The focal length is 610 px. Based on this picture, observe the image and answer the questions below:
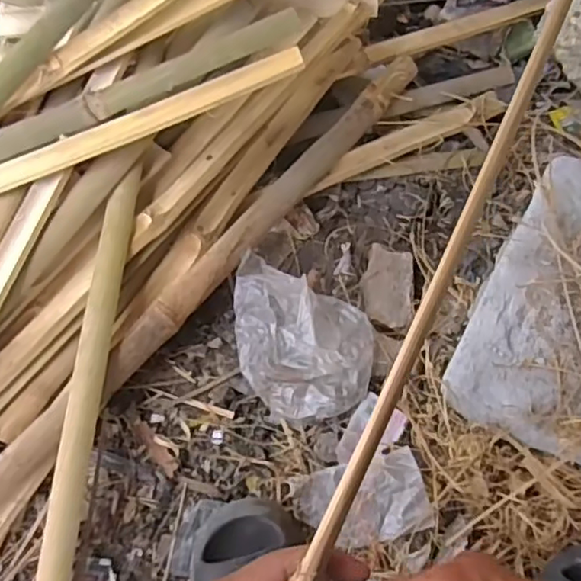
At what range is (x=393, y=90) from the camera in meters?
0.86

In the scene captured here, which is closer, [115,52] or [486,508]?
[486,508]

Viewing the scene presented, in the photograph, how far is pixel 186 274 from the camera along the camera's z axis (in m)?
0.76

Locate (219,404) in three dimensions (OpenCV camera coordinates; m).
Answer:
(-0.086, 0.140, 0.761)

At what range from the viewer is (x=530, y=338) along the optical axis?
0.67 metres

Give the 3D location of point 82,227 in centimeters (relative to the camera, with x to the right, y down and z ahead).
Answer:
(-25.2, -7.7, 75.8)

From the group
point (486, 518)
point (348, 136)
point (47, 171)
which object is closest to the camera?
point (486, 518)

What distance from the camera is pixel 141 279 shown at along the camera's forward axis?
757 mm

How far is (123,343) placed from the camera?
2.372 ft

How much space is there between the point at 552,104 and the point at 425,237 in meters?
0.32

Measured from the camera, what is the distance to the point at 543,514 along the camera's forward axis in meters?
0.64

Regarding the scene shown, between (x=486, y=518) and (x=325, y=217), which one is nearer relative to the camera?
(x=486, y=518)

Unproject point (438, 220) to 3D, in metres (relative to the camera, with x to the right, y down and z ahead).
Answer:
(0.209, -0.098, 0.841)

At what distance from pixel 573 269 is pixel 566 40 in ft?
1.28

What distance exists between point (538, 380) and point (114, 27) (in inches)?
25.69

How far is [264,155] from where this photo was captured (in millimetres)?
822

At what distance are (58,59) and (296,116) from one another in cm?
30.7

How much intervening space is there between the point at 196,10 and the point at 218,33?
5.3 centimetres

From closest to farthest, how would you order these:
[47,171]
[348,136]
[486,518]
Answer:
[486,518] → [47,171] → [348,136]

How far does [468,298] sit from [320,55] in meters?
0.38

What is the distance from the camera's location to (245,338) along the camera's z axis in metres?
0.75

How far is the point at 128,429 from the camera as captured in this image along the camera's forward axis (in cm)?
76.1

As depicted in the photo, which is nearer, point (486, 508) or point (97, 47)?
point (486, 508)
